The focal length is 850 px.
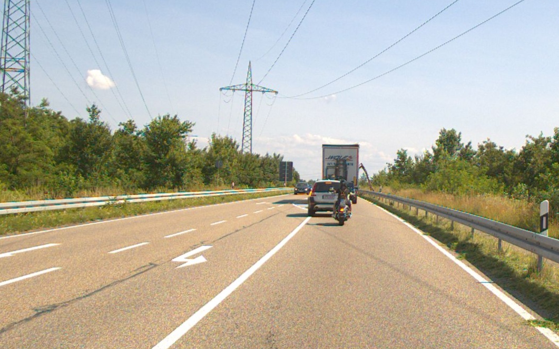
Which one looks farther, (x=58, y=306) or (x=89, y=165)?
(x=89, y=165)

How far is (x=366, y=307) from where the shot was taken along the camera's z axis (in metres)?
10.4

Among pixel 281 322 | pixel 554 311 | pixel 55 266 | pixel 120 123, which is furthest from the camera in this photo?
pixel 120 123

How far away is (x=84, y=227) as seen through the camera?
90.6 feet

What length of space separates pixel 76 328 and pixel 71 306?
5.01 ft

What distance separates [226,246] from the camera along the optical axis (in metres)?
19.9

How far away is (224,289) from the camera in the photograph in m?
11.9

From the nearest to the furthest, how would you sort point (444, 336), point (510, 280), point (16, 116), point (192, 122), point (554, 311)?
1. point (444, 336)
2. point (554, 311)
3. point (510, 280)
4. point (16, 116)
5. point (192, 122)

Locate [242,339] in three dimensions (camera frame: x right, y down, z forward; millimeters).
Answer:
(-353, 1512, 8226)

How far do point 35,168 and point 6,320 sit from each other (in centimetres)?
3638

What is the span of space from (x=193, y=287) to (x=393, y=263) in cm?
493

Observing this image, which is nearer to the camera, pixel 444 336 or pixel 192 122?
pixel 444 336

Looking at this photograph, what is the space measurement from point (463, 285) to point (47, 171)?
34.6 m

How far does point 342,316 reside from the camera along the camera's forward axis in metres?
9.58

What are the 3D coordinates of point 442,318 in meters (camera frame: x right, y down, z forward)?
(1.85, 1.55, 9.51)

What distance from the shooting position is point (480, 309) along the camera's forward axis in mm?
10122

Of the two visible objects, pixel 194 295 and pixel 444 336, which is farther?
pixel 194 295

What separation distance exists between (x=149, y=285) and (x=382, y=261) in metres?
5.55

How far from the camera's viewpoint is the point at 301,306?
1055 centimetres

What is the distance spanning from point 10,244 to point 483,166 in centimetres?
5564

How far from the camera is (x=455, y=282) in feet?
42.3

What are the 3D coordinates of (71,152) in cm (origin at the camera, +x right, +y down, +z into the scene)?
(-1263, -125, 5361)

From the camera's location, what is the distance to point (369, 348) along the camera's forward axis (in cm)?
777
